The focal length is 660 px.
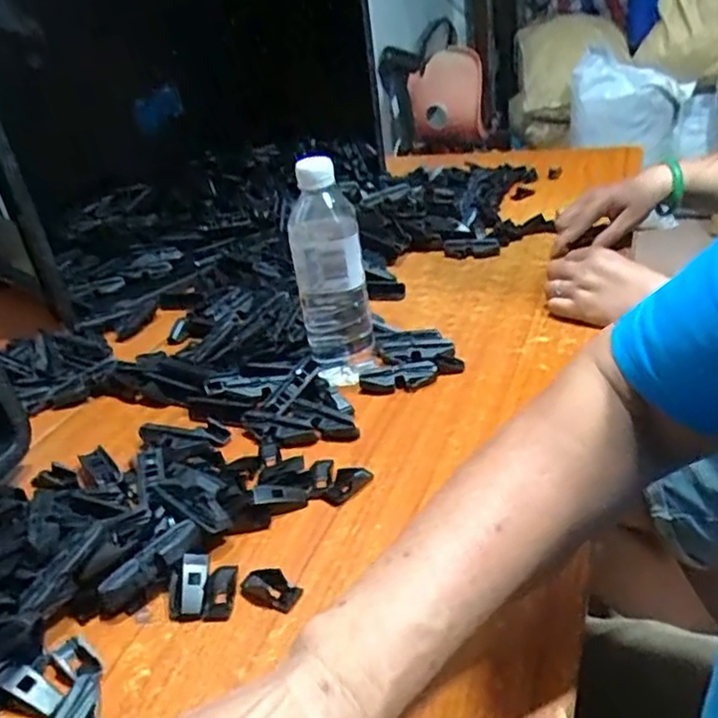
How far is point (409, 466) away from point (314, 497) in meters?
0.080

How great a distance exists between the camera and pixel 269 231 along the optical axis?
3.427 feet

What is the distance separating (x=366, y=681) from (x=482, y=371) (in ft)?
1.337

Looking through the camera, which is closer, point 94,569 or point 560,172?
point 94,569

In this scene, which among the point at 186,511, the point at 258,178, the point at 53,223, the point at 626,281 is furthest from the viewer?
the point at 258,178

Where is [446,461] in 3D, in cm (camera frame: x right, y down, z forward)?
(7.0, 8.2, 52.9)

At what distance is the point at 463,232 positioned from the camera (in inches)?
37.52

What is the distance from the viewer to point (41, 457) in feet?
2.011

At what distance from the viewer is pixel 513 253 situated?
89.5 cm

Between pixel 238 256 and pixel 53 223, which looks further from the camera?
pixel 53 223

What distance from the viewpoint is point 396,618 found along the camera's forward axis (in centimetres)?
29.2

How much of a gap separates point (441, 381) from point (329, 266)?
15.4 centimetres

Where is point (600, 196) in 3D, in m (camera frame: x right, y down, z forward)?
(0.316, -0.213, 0.866)

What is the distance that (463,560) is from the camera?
1.006 feet

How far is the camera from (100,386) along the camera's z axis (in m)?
0.689

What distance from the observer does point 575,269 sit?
709mm

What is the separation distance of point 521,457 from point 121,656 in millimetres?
276

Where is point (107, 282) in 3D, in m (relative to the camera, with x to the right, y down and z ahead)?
(-0.349, -0.106, 0.918)

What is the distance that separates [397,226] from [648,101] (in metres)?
2.114

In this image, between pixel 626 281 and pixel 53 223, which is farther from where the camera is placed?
pixel 53 223

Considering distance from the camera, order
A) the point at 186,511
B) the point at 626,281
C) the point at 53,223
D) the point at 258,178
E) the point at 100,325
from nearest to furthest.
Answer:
the point at 186,511
the point at 626,281
the point at 100,325
the point at 53,223
the point at 258,178

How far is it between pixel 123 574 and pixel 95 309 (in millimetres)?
498

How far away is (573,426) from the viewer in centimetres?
33.7
